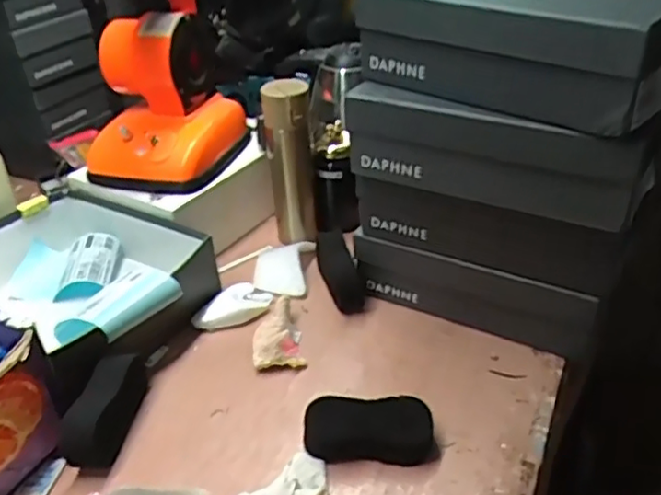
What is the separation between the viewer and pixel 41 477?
62.1 centimetres

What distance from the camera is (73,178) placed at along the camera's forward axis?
91.2cm

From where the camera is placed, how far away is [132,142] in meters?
0.874

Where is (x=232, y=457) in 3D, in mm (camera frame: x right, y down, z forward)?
(-98, 211, 638)

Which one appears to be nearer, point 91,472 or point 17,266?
point 91,472

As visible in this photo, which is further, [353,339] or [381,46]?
[353,339]

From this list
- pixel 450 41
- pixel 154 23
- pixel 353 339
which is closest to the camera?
pixel 450 41

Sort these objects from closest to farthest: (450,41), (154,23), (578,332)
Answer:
(450,41) < (578,332) < (154,23)

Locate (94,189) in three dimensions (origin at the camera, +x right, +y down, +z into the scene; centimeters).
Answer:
(-33.1, -8.1, 89.4)

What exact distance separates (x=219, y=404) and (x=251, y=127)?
18.98 inches

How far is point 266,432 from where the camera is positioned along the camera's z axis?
66.5cm

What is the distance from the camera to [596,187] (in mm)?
569

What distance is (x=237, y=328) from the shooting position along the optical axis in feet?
2.602

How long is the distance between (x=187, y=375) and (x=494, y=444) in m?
0.340

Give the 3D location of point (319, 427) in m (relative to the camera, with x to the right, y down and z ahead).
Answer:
(-0.010, 0.178, 0.630)

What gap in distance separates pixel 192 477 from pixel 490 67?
0.484 meters

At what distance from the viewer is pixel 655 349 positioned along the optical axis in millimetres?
1059

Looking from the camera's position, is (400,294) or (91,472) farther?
(400,294)

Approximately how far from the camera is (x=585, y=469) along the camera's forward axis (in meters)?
1.169

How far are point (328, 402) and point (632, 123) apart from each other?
381 mm

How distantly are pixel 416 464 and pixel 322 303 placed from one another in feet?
0.865

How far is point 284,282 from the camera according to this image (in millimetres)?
830

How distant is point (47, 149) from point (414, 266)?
0.685 metres
